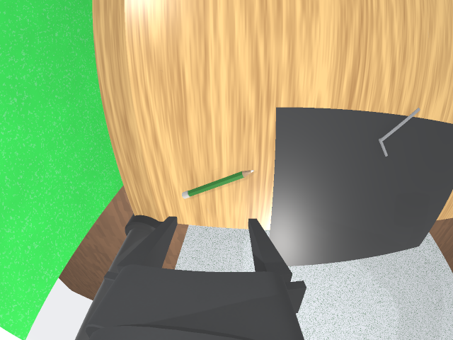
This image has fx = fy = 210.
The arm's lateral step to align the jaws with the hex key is 238 mm right.
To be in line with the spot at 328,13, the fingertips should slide 120 mm right.
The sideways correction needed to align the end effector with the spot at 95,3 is 155 mm left.
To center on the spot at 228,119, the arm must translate right.
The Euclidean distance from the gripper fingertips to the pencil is 110 mm.
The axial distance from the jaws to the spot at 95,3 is 49 mm.
